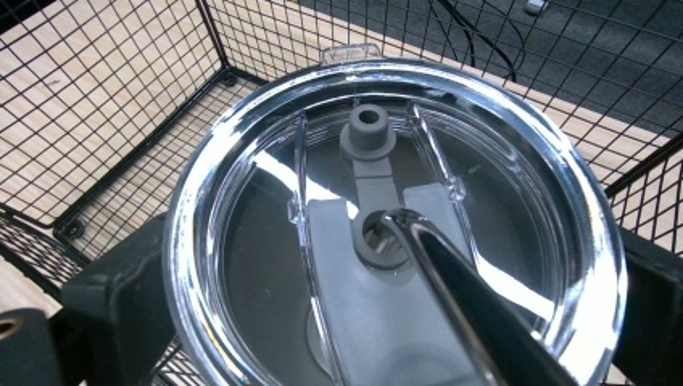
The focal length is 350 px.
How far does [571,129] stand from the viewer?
0.295 metres

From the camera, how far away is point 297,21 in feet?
1.228

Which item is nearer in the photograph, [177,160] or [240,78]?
[177,160]

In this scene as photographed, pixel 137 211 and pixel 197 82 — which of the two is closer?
pixel 137 211

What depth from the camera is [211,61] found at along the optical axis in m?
0.347

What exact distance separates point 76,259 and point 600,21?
1.688 meters

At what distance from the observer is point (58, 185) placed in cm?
28.1

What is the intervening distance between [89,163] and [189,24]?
0.607ft

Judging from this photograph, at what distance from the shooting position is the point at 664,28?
1.261 meters

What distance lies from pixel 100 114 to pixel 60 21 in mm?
163

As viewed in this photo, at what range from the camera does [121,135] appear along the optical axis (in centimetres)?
30.4

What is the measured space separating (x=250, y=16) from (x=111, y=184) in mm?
221

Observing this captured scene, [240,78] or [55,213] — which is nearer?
[55,213]

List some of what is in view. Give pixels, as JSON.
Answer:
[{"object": "metal straw", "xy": [474, 314]}]

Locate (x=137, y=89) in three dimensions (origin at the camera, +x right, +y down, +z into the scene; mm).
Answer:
(-194, -99, 332)

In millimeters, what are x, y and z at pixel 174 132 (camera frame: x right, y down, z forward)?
(-144, -52, 303)

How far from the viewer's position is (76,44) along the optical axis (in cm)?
36.5

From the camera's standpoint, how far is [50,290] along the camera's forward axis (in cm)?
13.3
